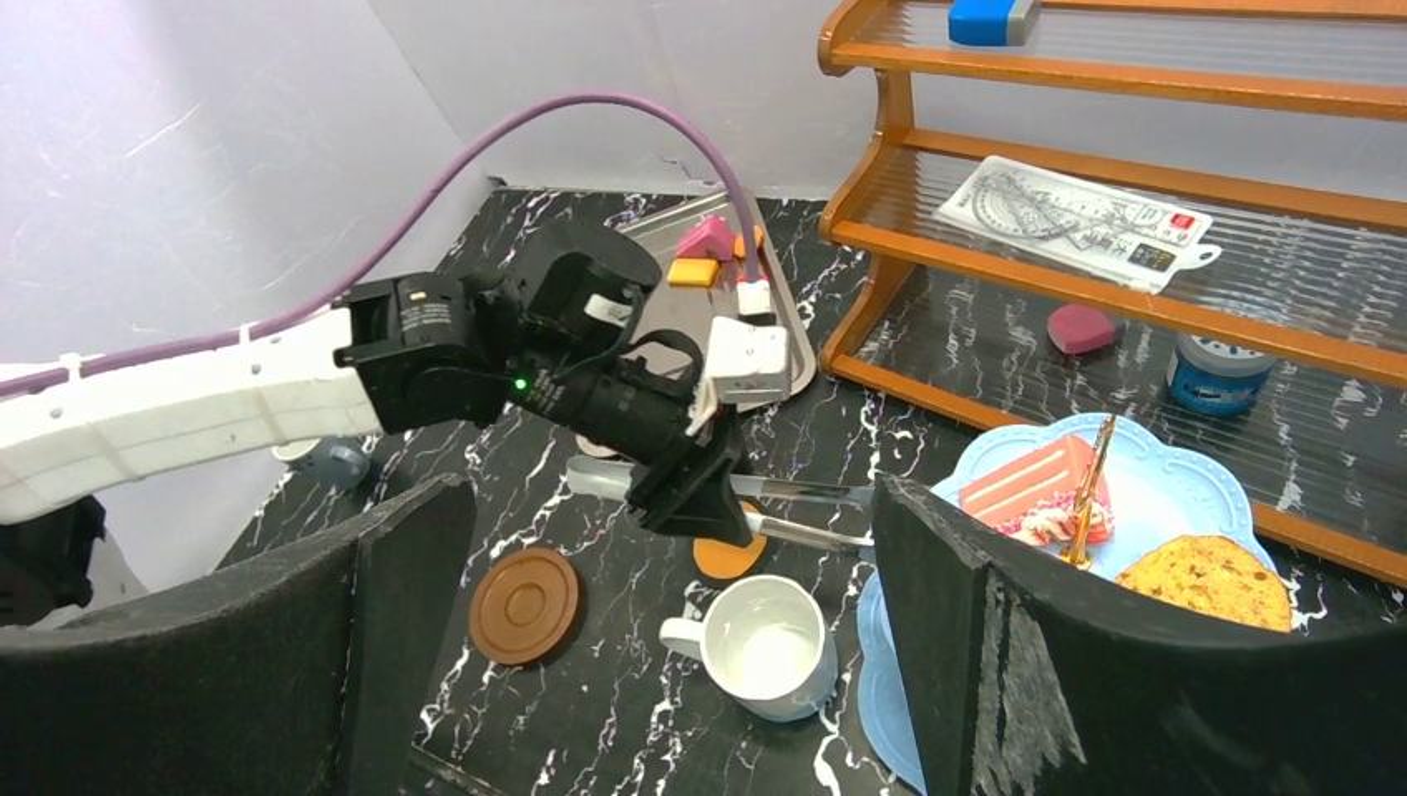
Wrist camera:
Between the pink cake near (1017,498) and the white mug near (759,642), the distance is 25.8 centimeters.
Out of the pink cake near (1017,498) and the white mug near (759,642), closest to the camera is the pink cake.
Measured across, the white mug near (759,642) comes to 10.6 centimeters.
